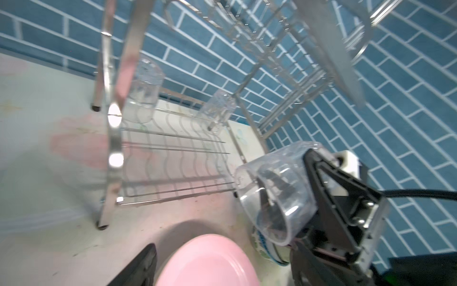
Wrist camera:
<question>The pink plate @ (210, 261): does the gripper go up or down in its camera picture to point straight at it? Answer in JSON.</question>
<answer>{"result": "down"}</answer>
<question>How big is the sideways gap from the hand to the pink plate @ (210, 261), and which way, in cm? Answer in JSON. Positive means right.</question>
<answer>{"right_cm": -2.0}</answer>
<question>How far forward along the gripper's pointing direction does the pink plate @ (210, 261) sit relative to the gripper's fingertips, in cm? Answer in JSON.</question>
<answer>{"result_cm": 11.9}</answer>
